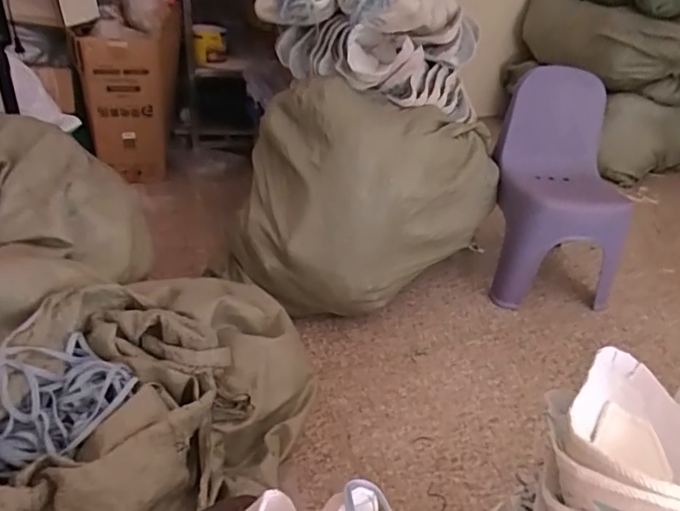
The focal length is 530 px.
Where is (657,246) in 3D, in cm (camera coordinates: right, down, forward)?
(103.3, -2.9, 168.5)

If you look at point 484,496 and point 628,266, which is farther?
point 628,266

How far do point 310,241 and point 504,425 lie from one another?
575 mm

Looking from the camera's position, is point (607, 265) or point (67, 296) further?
point (607, 265)

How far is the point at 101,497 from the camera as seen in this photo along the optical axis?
56.2 cm

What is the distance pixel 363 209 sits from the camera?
1.16m

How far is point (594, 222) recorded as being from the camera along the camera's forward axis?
1.29 metres

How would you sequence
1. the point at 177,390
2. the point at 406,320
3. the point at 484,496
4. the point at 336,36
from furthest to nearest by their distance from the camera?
1. the point at 406,320
2. the point at 336,36
3. the point at 484,496
4. the point at 177,390

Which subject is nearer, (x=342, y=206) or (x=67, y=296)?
(x=67, y=296)

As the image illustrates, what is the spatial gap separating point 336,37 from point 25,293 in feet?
2.59

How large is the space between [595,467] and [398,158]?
793mm

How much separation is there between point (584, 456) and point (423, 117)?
2.852 feet

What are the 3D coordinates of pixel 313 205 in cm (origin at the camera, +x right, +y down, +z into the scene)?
(-5.7, -10.9, 117.0)

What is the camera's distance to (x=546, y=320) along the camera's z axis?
4.624 ft

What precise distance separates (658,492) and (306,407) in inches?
21.47

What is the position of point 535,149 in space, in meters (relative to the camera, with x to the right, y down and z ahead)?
(0.523, -0.282, 1.402)

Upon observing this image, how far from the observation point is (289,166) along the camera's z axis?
118.6 centimetres

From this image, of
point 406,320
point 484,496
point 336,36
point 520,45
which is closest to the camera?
point 484,496

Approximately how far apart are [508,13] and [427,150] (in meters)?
1.30

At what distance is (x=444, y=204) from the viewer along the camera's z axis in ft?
4.02

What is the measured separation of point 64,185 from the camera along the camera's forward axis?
0.96 m

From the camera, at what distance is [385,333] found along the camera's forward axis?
129.8 cm

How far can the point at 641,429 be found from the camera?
1.858 feet
